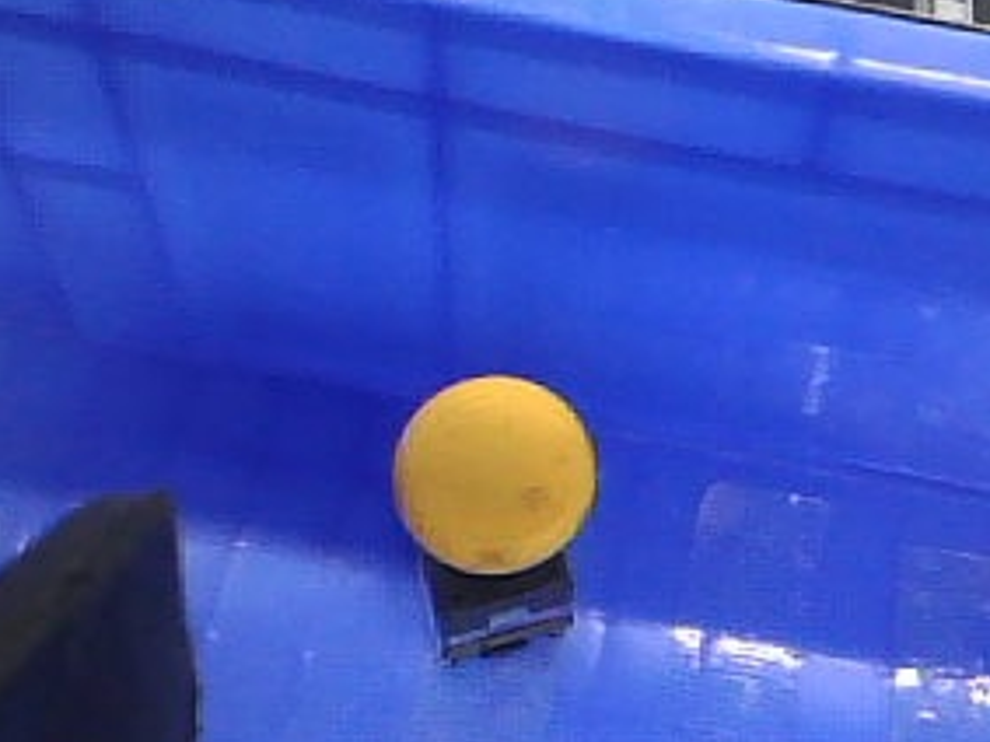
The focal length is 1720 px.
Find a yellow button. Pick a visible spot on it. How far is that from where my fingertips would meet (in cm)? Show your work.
Where the fingertips would meet: at (694, 604), depth ≈ 11.7 cm
Yellow button: at (495, 460), depth ≈ 33.2 cm
Ahead = object depth - fingertip depth = 33.2 - 11.7 = 21.5 cm
Right of the fingertips ≈ -3.3 cm
Down from the fingertips ≈ 3.1 cm
Distance = √(ahead² + right² + down²) = √(21.5² + (-3.3)² + 3.1²) = 22.0 cm
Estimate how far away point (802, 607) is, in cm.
40.0
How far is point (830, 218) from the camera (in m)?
0.33
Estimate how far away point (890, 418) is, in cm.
38.8
